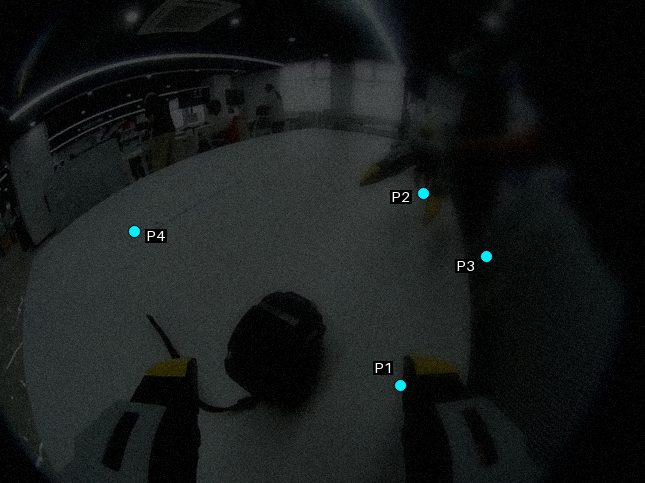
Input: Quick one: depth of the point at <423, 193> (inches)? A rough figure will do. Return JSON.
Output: {"estimate_in": 21}
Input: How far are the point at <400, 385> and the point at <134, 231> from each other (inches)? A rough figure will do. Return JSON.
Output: {"estimate_in": 22}
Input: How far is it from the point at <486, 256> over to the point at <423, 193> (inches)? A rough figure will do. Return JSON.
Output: {"estimate_in": 12}
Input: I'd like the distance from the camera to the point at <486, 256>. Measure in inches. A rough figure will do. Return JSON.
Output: {"estimate_in": 12}
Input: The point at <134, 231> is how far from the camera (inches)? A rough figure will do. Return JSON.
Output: {"estimate_in": 14}
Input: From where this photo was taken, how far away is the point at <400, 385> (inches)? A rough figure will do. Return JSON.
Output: {"estimate_in": 7}
